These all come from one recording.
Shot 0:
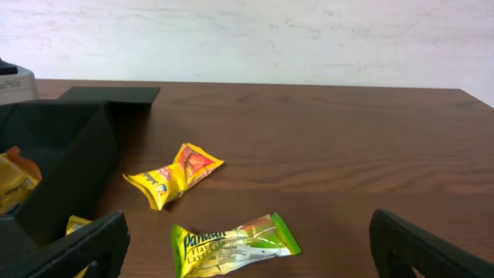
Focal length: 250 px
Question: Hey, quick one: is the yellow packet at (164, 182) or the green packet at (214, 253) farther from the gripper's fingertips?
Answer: yellow packet

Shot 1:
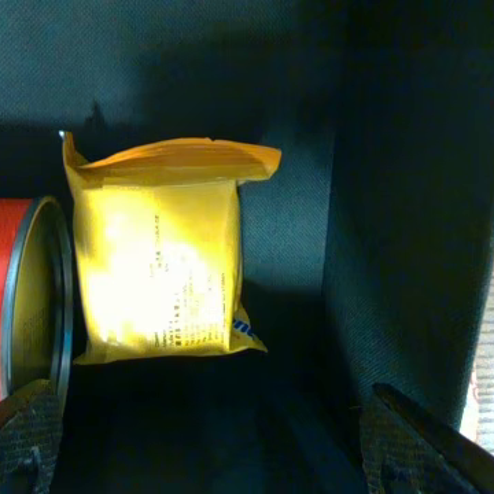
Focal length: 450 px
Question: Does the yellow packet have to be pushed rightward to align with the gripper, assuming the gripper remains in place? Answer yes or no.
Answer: yes

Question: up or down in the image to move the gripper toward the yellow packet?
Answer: up

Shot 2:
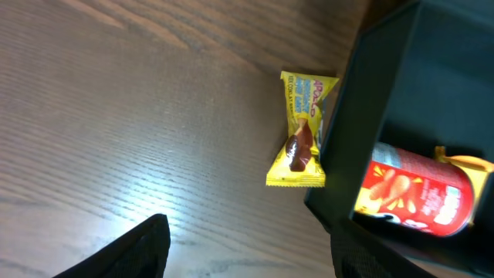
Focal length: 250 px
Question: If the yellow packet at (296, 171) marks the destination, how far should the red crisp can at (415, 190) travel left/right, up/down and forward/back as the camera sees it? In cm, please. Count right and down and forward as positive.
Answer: [-8.9, -1.1, 3.3]

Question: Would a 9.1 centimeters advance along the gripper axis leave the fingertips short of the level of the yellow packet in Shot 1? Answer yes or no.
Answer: no

